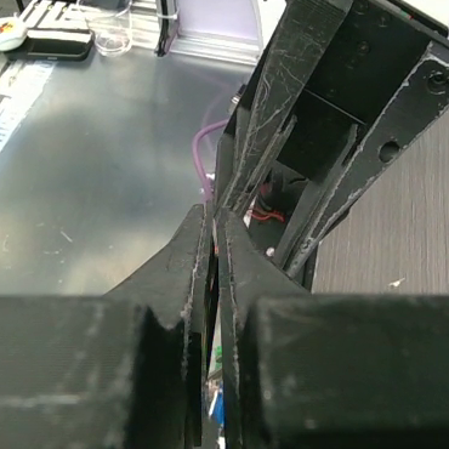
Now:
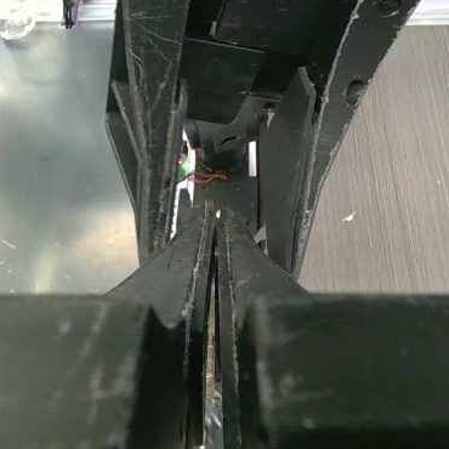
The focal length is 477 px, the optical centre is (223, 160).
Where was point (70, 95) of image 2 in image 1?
[150, 115]
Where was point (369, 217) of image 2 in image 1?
[416, 287]
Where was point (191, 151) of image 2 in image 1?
hidden
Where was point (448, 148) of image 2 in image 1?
out of view
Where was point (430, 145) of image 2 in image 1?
out of view
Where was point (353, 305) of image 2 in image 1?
on the gripper
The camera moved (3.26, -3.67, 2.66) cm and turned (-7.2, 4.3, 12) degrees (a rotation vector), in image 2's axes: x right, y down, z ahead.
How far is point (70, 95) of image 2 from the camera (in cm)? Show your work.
Same point in image 1: (150, 115)
Lens distortion: small
Corrected for the turn = (150, 115) rotated by (7.2, -4.3, -12) degrees = (97, 73)
Disparity in x = 97 - 70 = 27 px
Pixels from centre = 97 - 223 = -126 px
Depth = (focal length * move right - pixels from centre * move ahead) / disparity = (477 * 3.26 - (-126) * 2.66) / 27 = (1555.02 - (-335.16)) / 27 = 1890.18 / 27 = 70.0 cm
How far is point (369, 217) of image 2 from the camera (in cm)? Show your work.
Same point in image 1: (416, 287)
Lens distortion: small
Corrected for the turn = (416, 287) rotated by (7.2, -4.3, -12) degrees = (387, 186)
Disparity in y = 186 - 217 = -31 px
Pixels from centre = 186 - 160 = 26 px
Depth = (focal length * move down - pixels from centre * move ahead) / disparity = (477 * (-3.67) - 26 * 2.66) / (-31) = (-1750.59 - 69.16) / (-31) = -1819.75 / (-31) = 58.7 cm
